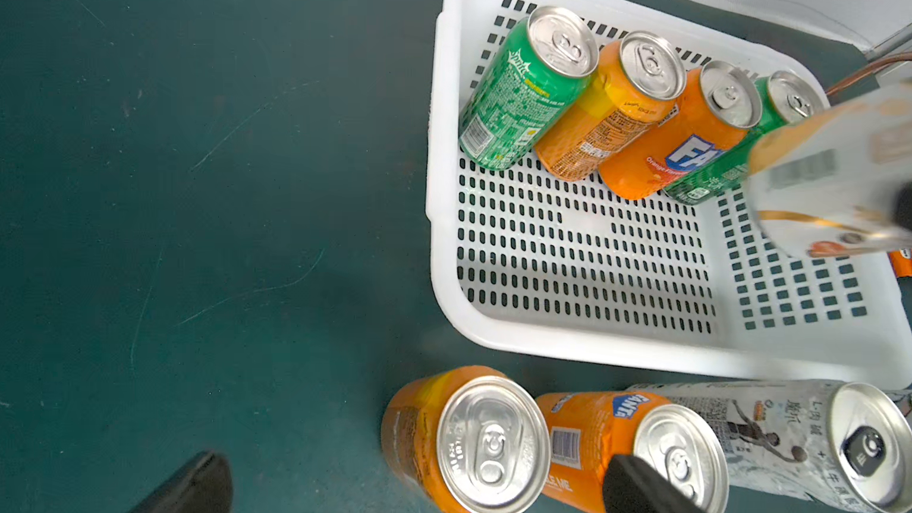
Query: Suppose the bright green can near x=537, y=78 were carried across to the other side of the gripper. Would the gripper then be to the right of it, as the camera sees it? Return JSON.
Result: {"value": "yes"}
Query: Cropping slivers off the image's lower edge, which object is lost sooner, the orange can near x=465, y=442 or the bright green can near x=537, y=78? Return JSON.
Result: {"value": "the orange can"}
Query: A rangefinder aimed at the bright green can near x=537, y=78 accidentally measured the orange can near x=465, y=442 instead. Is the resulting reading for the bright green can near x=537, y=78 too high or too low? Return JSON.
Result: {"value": "too low"}
